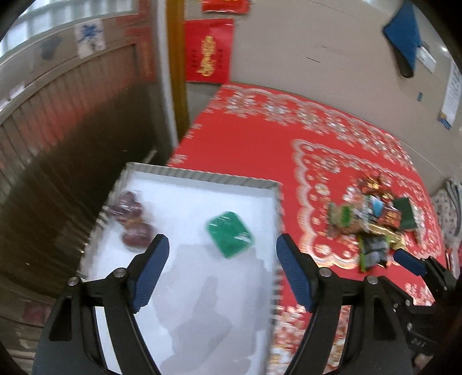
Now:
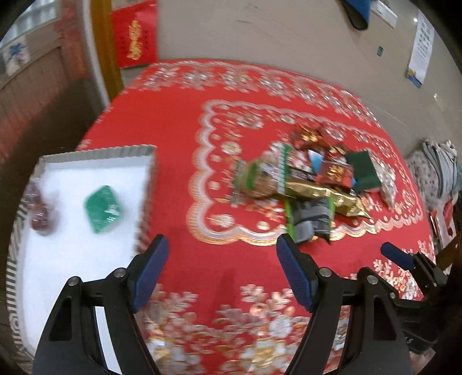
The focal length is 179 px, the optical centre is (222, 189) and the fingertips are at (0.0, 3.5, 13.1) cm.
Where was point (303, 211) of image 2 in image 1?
[372, 244]
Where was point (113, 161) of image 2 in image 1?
[232, 188]
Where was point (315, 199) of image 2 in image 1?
[379, 236]
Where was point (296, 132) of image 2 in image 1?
[363, 179]
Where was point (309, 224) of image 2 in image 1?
[376, 254]
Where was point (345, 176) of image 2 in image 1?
[396, 220]
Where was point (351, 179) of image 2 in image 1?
[399, 222]
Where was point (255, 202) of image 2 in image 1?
[341, 236]
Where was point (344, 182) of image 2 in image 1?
[395, 224]
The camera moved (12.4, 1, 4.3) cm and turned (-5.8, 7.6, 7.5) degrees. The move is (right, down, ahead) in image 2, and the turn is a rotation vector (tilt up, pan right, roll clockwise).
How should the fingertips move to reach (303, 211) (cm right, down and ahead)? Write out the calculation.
Match in image 1: (372, 244)
Lens distortion: too large to triangulate
Depth by eye: about 18.9 cm
Right of the camera: about 9.3 cm
Down from the camera: about 2.5 cm
From the fingertips = (right, down, depth) - fingertips = (9.3, 2.5, 18.9) - (0.0, 3.5, 13.1) = (9.3, -1.0, 5.8) cm
If I closed now, would that point be between the fingertips? no
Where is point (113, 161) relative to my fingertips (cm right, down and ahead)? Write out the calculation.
Match in image 1: (232, 188)
Lens distortion: too large to triangulate
Depth by eye: about 20.7 cm
Right of the camera: about -14.6 cm
Down from the camera: about -3.7 cm
From the fingertips = (right, down, depth) - fingertips = (-14.6, -3.7, 20.7) - (0.0, 3.5, 13.1) = (-14.6, -7.2, 7.6) cm
If I closed now, would that point be between the fingertips? no
